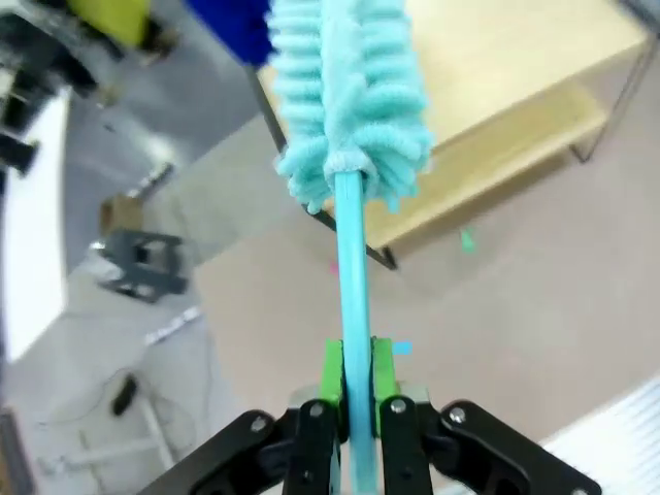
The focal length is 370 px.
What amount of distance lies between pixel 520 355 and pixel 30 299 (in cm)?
160.2

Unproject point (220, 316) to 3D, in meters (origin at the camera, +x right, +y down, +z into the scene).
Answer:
(-0.239, 0.129, 0.752)

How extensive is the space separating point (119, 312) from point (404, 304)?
2.104 m

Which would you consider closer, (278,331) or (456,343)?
(456,343)

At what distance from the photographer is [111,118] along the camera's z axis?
8.634 feet

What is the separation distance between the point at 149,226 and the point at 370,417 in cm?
236.4

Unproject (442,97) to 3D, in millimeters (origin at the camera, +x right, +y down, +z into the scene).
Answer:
(97, -141, 306)

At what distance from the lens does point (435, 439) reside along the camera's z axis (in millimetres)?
93

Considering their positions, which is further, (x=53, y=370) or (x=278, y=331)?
(x=53, y=370)

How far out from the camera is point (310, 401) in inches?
4.23

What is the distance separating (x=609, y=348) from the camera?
0.484 meters

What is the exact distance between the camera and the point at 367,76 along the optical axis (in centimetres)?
12.5

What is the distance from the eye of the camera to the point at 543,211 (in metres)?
0.564

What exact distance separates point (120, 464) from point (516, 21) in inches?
108.22

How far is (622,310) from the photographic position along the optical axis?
0.486m

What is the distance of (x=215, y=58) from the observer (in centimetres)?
226.9

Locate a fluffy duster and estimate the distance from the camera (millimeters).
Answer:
[356,93], 118 millimeters
